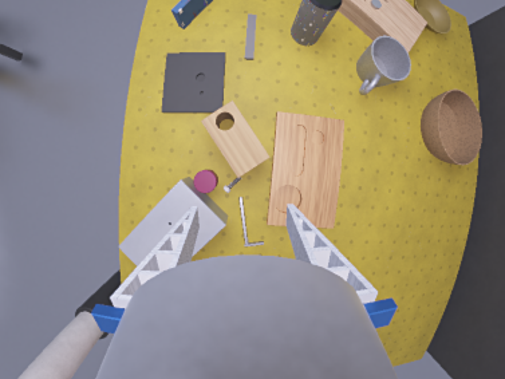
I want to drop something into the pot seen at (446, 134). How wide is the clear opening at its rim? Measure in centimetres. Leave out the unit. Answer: 14.3
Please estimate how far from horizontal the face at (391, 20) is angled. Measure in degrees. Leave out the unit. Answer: 0
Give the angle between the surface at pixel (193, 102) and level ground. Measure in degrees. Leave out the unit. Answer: 1
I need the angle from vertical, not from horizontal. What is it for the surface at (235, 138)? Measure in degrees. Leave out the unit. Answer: 90
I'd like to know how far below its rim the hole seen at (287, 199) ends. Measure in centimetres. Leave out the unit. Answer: 1.2
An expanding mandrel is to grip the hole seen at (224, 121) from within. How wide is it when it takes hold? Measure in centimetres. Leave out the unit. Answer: 2.7
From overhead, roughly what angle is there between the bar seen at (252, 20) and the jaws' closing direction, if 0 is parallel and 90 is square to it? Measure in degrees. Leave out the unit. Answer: 85
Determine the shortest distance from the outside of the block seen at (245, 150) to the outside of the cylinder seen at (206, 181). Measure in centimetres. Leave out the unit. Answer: 3.0
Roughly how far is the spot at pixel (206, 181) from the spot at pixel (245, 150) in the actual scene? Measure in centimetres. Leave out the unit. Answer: 8.2
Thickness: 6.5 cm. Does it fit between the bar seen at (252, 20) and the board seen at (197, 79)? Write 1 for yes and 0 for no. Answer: 0
